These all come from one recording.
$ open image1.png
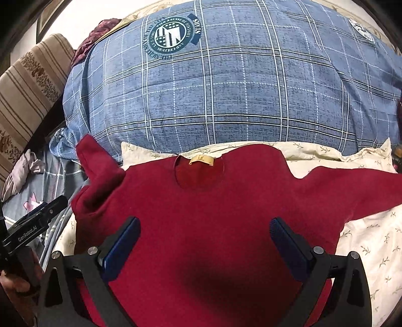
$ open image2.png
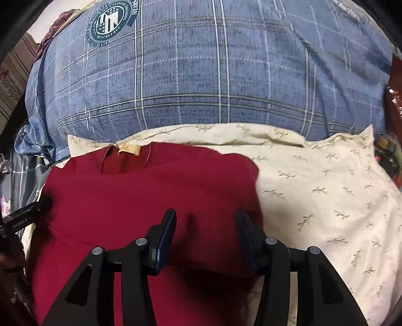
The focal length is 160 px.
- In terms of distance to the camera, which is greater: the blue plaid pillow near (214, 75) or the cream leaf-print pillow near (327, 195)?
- The blue plaid pillow.
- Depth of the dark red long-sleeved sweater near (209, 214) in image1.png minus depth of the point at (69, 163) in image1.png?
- About -163 mm.
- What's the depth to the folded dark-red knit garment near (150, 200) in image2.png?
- About 160 mm.
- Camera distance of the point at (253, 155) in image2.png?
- About 232 mm.
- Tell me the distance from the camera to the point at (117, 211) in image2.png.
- About 154 mm.
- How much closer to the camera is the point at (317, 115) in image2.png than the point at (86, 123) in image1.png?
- 181 mm.
